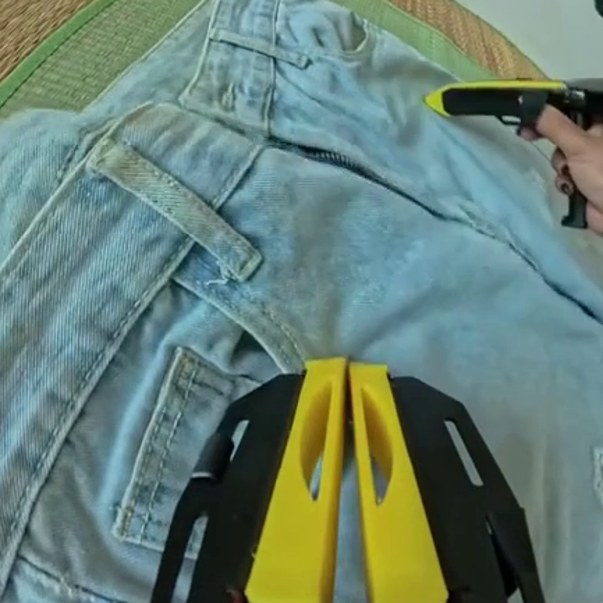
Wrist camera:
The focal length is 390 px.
[request] Estimate the distance that separates the point at [80, 107] and the point at [559, 386].
A. 35 in
B. 66 in
C. 18 in
D. 127 in
[reply] C
[request] 17 in: is the point at [499, 49] farther than that from the camera?
A. Yes
B. No
[reply] A
[request] How far off is the point at [559, 386] from whoever took this picture?
A. 13 in
B. 26 in
C. 53 in
D. 106 in
[reply] A
[request] More than 10 in between the camera and the point at [233, 237]?
A. Yes
B. No
[reply] B
[request] Determine whether the point at [127, 444] is positioned at a distance of less than 10 in from the camera.
A. No
B. Yes
[reply] B
[request] distance from camera to the point at [25, 488]?
A. 5 in
B. 3 in
[reply] A
